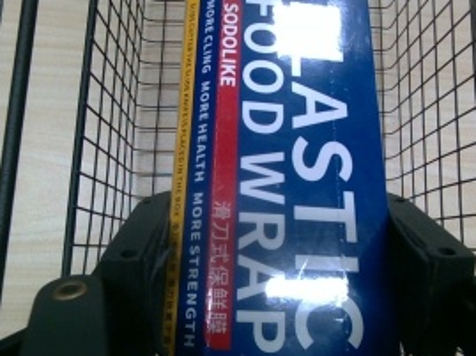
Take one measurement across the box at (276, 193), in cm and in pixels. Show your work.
Physical size ≈ 4.8 cm
Opposite edges: (172, 193), (384, 193)
Size in pixels = 384 − 172 = 212 px
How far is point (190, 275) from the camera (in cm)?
8.0
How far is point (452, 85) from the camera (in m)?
0.22
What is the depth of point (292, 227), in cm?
8.2
